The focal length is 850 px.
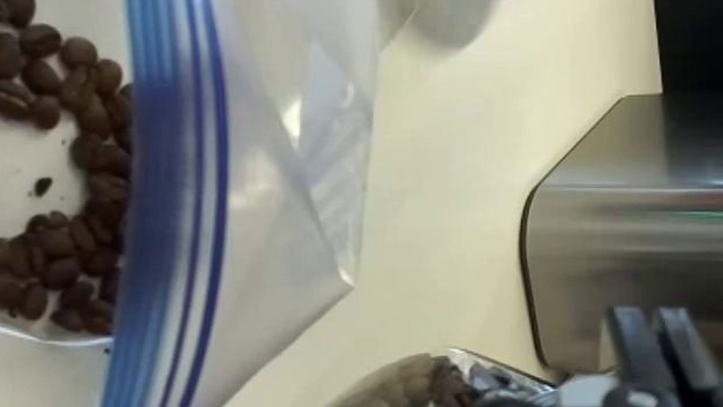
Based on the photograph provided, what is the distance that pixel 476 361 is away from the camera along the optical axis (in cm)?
26.2

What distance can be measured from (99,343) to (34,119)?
0.193 ft

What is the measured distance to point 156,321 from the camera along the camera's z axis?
0.144 meters

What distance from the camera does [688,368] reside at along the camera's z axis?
0.133m

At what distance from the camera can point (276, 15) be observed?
183mm

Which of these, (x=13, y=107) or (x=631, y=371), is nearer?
(x=631, y=371)

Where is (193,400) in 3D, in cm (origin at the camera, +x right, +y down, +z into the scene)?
(-3.0, 3.6, 15.7)

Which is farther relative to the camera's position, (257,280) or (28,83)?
(28,83)

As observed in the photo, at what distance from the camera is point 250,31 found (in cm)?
17.6

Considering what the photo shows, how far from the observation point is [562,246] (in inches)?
18.05

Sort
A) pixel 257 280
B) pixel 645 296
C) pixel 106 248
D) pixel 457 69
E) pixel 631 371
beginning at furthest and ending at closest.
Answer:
pixel 645 296 → pixel 457 69 → pixel 106 248 → pixel 257 280 → pixel 631 371

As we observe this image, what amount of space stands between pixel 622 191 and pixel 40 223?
320mm

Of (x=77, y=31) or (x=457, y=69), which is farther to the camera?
(x=457, y=69)

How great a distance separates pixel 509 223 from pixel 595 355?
97 mm

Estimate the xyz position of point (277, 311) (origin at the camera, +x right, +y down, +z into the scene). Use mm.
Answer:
(-16, 21, 169)

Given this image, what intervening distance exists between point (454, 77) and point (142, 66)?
0.281 meters

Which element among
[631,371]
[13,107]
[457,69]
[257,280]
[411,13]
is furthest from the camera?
[457,69]

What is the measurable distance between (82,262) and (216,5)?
106 mm

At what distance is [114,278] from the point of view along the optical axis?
23.9cm

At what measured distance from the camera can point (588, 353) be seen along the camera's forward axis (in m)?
0.476

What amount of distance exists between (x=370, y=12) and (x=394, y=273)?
0.615ft

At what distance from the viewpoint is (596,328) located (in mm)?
466

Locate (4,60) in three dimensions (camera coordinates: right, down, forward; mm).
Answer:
(-81, -32, 215)
